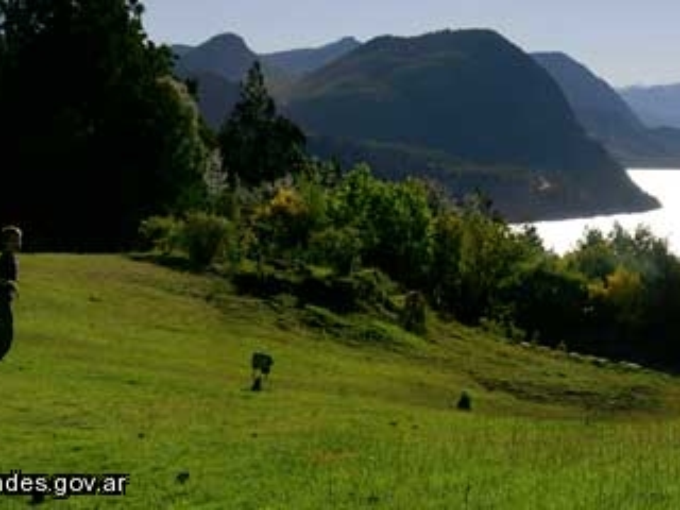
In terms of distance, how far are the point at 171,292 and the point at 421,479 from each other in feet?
117

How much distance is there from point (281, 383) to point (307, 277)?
24635mm

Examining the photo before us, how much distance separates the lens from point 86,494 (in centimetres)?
1321

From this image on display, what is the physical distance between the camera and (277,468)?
589 inches

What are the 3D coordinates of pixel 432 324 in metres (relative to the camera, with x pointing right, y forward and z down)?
(4.34, 56.06, 3.25)

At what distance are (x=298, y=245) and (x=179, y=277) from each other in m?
18.5

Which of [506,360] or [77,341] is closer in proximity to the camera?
[77,341]

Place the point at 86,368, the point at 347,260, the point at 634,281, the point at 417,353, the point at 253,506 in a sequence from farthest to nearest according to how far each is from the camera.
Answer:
the point at 634,281, the point at 347,260, the point at 417,353, the point at 86,368, the point at 253,506

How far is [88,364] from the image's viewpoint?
2700 cm

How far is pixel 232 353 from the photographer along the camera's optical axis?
36.8 metres

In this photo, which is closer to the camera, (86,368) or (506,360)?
(86,368)

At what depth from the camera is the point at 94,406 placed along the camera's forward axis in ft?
67.3

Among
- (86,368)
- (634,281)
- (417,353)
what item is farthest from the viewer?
(634,281)

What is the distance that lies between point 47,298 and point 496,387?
623 inches

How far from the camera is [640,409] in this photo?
142 feet

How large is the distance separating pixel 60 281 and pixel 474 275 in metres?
39.8

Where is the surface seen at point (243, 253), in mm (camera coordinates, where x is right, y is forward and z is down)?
(-4865, 59490, -54)

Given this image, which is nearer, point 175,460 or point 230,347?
point 175,460

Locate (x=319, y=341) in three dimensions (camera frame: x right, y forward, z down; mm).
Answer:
(-778, 45453, 3297)

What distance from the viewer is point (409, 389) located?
116ft

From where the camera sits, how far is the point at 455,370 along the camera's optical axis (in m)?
44.4

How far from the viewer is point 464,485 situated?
43.1 ft

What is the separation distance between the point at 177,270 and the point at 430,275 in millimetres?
26366
